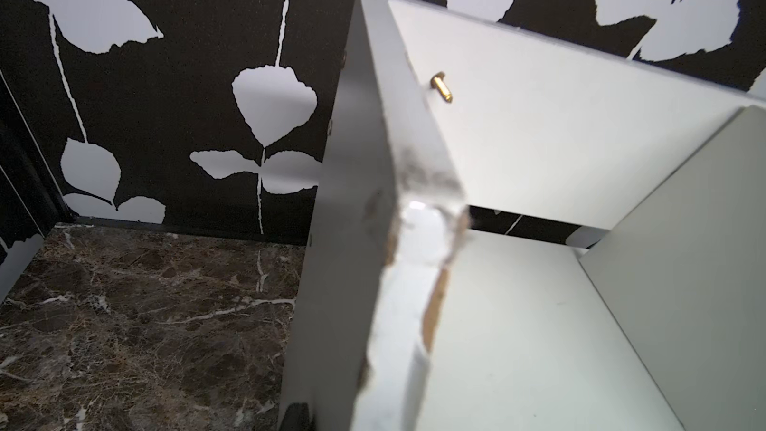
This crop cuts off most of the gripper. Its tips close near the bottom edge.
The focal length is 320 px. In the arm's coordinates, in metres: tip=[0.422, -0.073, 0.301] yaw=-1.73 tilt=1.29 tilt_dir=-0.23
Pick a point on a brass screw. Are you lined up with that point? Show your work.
Brass screw: pixel (436, 82)
Going straight down, the gripper lands at: (338, 418)
Gap right in the picture ≈ 0.032 m
Gap up in the picture ≈ 0.112 m
Picture right, in the arm's axes = (cos(yaw), sin(yaw)) = (cos(-1.73), sin(-1.73)) = (-0.159, -0.987)
Picture up, in the arm's axes = (-sin(yaw), cos(yaw)) = (0.987, -0.159)
Move = gap right × picture right + gap up × picture up = 0.032 × (-0.159, -0.987) + 0.112 × (0.987, -0.159) = (0.105, -0.049) m
New position = tip + move = (0.422, -0.073) + (0.105, -0.049) = (0.527, -0.122) m
Length of the move = √(0.105² + (-0.049)²) = 0.116 m
Lined up (within 0.02 m)? 0.116 ≥ 0.02, so no
